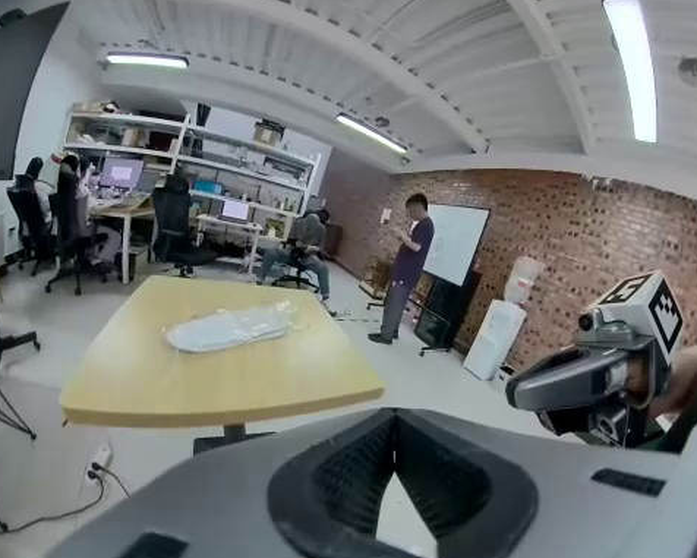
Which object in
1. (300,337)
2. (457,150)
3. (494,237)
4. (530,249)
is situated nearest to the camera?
(300,337)

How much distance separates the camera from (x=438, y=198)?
3.23 m

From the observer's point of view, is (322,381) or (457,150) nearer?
(322,381)

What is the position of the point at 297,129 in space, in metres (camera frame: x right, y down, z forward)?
(-0.938, -2.569, 3.530)

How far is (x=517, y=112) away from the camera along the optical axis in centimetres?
172.1

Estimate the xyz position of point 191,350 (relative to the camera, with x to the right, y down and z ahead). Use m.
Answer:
(-0.310, 0.129, 0.383)

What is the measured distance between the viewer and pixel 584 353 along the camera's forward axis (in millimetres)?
122

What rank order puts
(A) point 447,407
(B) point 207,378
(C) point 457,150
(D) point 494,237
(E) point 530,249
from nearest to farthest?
(B) point 207,378 < (A) point 447,407 < (E) point 530,249 < (D) point 494,237 < (C) point 457,150

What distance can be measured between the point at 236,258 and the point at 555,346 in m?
4.12

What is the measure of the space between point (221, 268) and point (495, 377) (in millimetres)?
3767

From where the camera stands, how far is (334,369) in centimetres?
46.0

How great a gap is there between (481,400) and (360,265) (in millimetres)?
3798

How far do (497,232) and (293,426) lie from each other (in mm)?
2807

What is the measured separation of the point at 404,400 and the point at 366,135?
4291mm

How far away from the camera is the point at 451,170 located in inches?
120.19

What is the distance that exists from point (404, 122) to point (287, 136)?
3.87 m

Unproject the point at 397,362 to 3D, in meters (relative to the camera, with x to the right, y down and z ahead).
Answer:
(0.452, 0.795, 1.963)

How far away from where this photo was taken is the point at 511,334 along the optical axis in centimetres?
180.4

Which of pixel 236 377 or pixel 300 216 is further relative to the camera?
pixel 300 216

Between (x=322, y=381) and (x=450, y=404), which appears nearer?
(x=322, y=381)

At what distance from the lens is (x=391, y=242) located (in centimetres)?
413.8

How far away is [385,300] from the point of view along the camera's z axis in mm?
2279

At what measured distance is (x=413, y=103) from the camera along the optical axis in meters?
2.52
